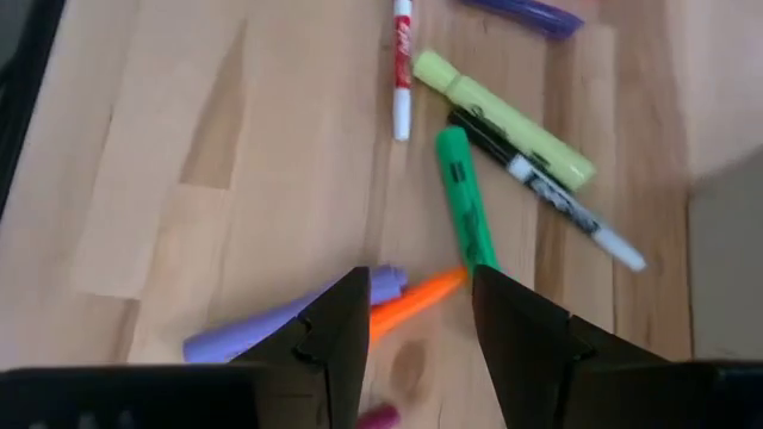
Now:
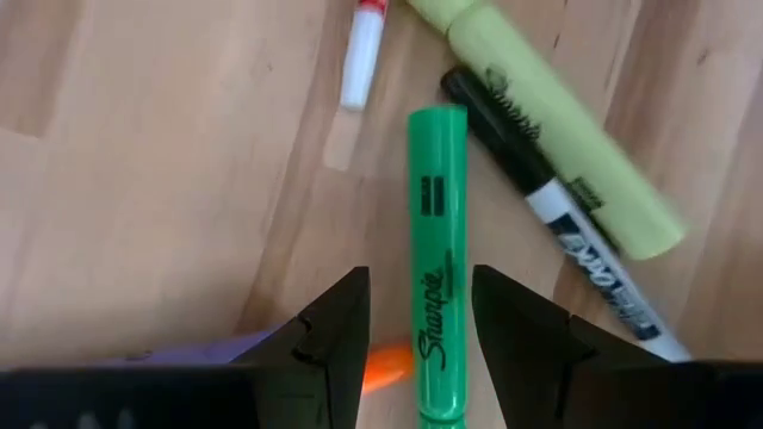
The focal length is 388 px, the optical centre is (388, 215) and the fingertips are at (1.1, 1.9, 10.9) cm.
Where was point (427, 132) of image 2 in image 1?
[446, 142]
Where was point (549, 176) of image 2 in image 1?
[517, 155]
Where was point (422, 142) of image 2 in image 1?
[444, 147]
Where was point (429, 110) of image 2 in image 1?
[445, 131]
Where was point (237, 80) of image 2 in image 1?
[335, 135]
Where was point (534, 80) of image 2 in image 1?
[497, 108]
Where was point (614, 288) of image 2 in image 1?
[568, 207]
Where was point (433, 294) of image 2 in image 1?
[469, 224]
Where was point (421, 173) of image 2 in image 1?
[448, 162]
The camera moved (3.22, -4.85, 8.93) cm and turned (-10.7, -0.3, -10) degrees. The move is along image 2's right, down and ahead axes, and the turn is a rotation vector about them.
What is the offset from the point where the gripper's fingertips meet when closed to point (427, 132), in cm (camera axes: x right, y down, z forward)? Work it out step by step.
Same point in image 1: (446, 142)
Lens distortion: small
Without the rotation = (446, 142) rotated by (10.7, 0.3, 10) degrees = (470, 76)
Disparity in y = 76 - 132 = -56 px
Pixels from centre = 76 - 215 = -139 px
Depth = (focal length × move down - pixels from centre × move ahead) / disparity = (388 × (-4.85) - (-139) × 8.93) / (-56) = (-1881.8 - (-1241.27)) / (-56) = -640.53 / (-56) = 11.4 cm
Right of the camera = (x - centre x) × depth / focal length = (427 - 388) × 11.4 / 388 = 1.1 cm
Down from the camera = (y - centre y) × depth / focal length = (132 - 215) × 11.4 / 388 = -2.4 cm
From the fingertips = (right, down, depth) - fingertips = (1.1, -2.4, 11.4) - (1.1, 1.9, 10.9) = (0.0, -4.3, 0.5) cm
Between the fingers? no
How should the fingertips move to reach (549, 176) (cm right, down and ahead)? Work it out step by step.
Same point in image 1: (517, 155)
Lens distortion: small
Without the rotation = (517, 155) rotated by (10.7, 0.3, 10) degrees = (540, 103)
Disparity in y = 103 - 176 = -73 px
Pixels from centre = 103 - 215 = -112 px
Depth = (focal length × move down - pixels from centre × move ahead) / disparity = (388 × (-4.85) - (-112) × 8.93) / (-73) = (-1881.8 - (-1000.16)) / (-73) = -881.64 / (-73) = 12.1 cm
Right of the camera = (x - centre x) × depth / focal length = (549 - 388) × 12.1 / 388 = 5.0 cm
Down from the camera = (y - centre y) × depth / focal length = (176 - 215) × 12.1 / 388 = -1.2 cm
From the fingertips = (right, down, depth) - fingertips = (5.0, -1.2, 12.1) - (1.1, 1.9, 10.9) = (3.9, -3.1, 1.2) cm
Between the fingers? no
